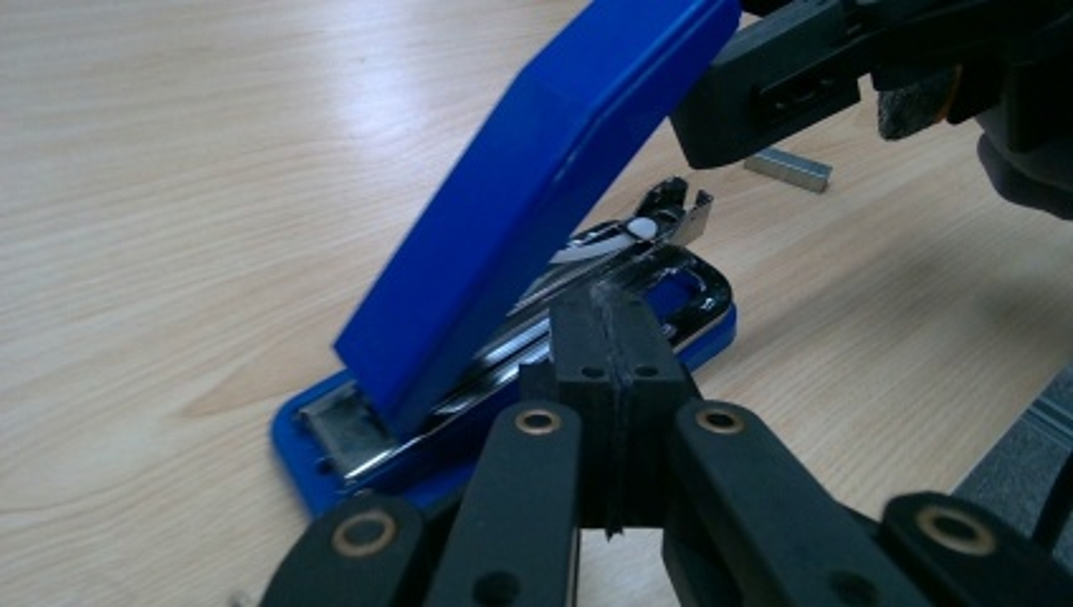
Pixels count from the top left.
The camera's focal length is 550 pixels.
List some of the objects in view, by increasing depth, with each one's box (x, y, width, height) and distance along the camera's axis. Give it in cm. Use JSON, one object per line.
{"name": "blue stapler", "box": [271, 0, 468, 516], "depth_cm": 10.5}
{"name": "metal staple strip", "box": [744, 147, 89, 45], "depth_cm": 24.4}

